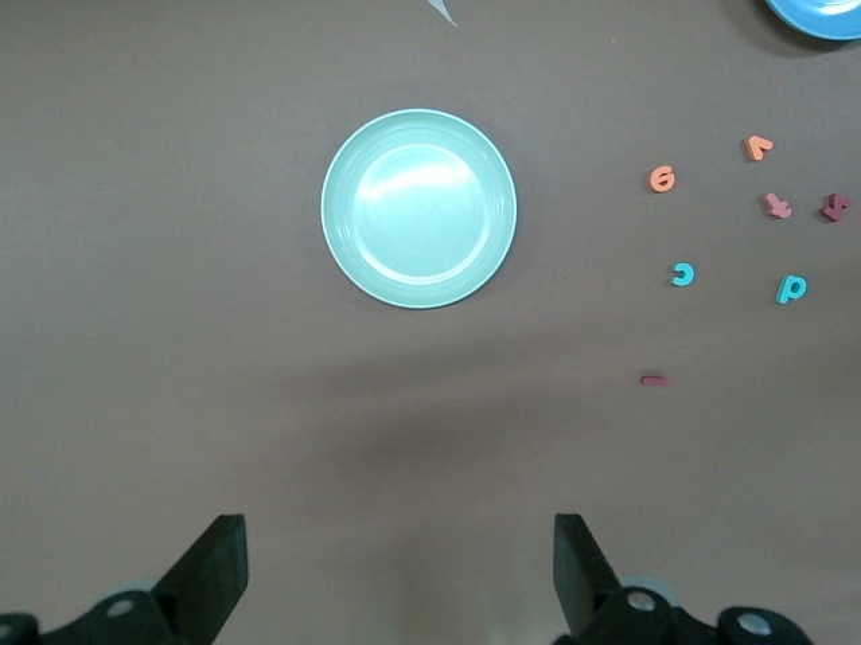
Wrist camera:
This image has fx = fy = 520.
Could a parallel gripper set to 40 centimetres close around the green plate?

yes

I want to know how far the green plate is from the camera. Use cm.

54.4

